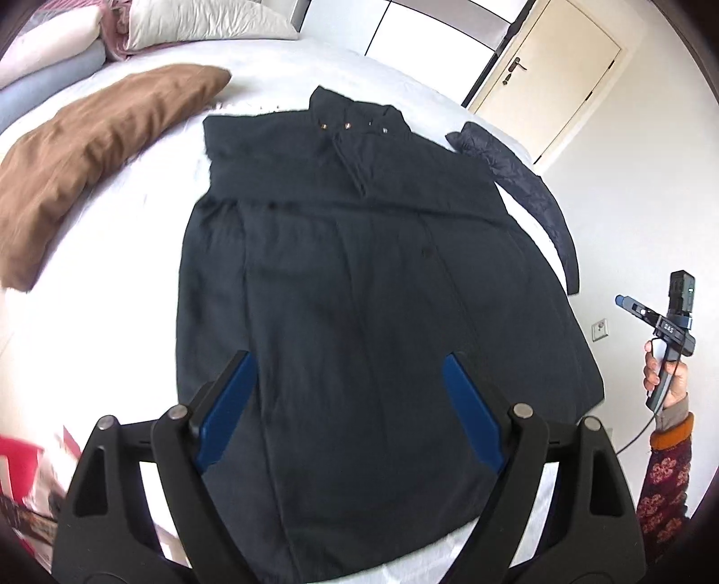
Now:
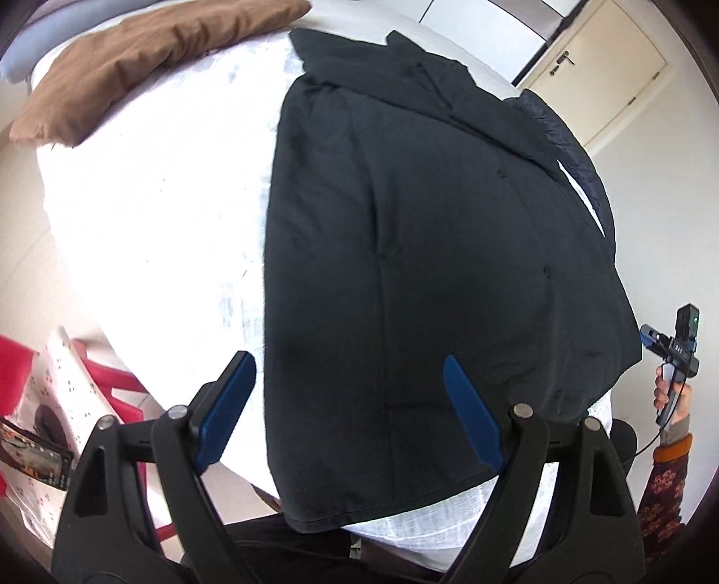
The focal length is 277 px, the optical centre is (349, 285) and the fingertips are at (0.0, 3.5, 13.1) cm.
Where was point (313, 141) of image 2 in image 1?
[210, 288]
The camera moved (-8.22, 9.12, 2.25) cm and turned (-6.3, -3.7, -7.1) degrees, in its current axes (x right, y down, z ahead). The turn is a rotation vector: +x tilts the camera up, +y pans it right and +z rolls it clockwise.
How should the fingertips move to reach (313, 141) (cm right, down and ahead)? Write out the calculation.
In image 1: (210, 288)
Lens distortion: too large to triangulate
Estimated depth ≈ 22.2 cm
Right of the camera ≈ -3.2 cm
Down from the camera ≈ -12.9 cm
From the fingertips = (right, down, depth) - fingertips = (-3.2, -12.9, 22.2) - (0.0, 3.5, 13.1) = (-3.2, -16.4, 9.1) cm
Between the fingers? no
